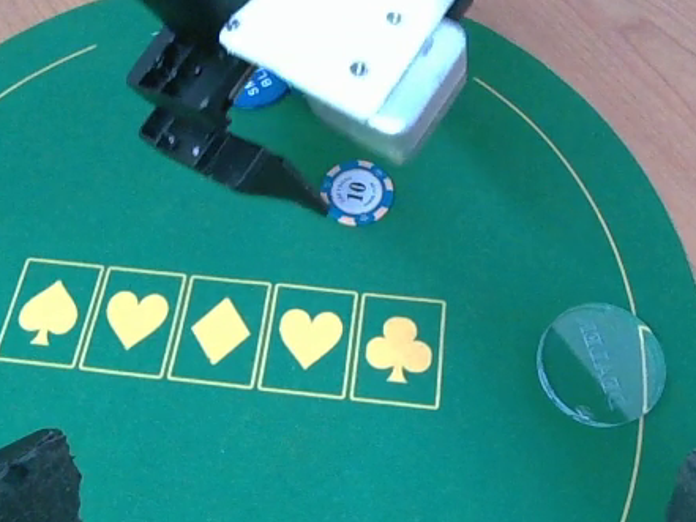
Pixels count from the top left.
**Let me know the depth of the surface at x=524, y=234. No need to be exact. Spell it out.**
Thirteen inches

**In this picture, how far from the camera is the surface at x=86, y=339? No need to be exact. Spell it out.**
Twelve inches

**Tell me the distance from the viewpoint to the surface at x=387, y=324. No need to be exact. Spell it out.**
Twelve inches

